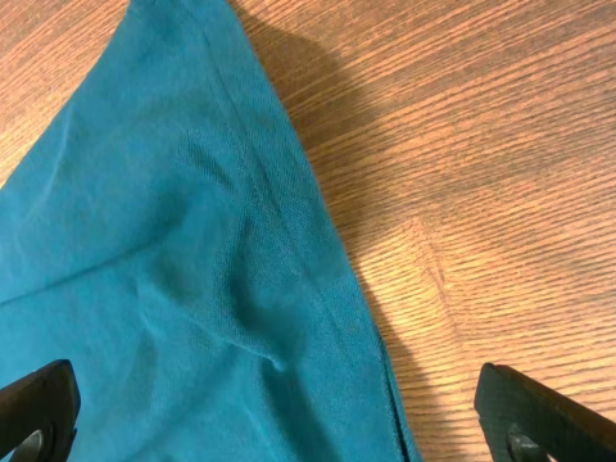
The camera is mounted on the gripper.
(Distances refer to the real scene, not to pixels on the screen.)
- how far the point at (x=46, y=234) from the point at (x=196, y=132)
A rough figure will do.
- 13 centimetres
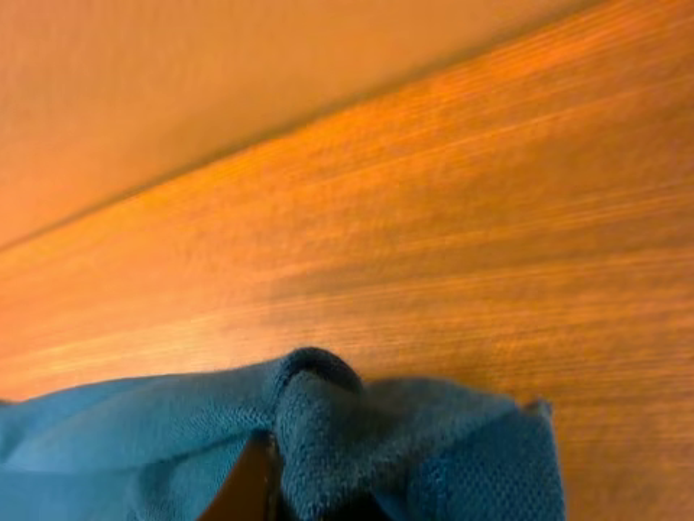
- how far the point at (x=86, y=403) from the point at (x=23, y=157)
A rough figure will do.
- 15 centimetres
